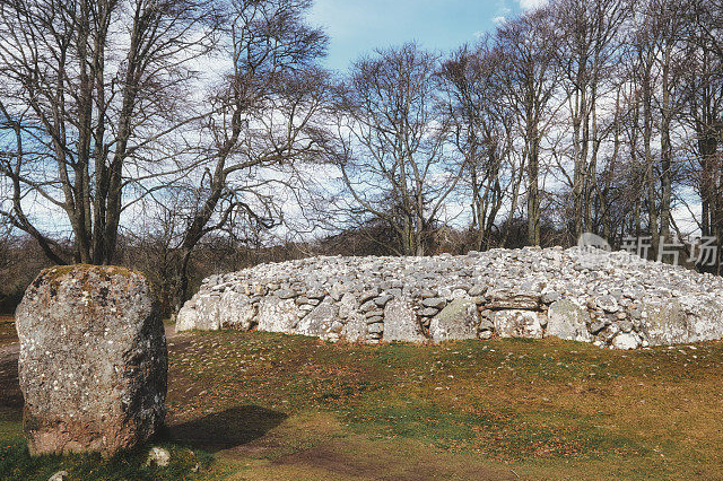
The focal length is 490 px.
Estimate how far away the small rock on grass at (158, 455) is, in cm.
502.5
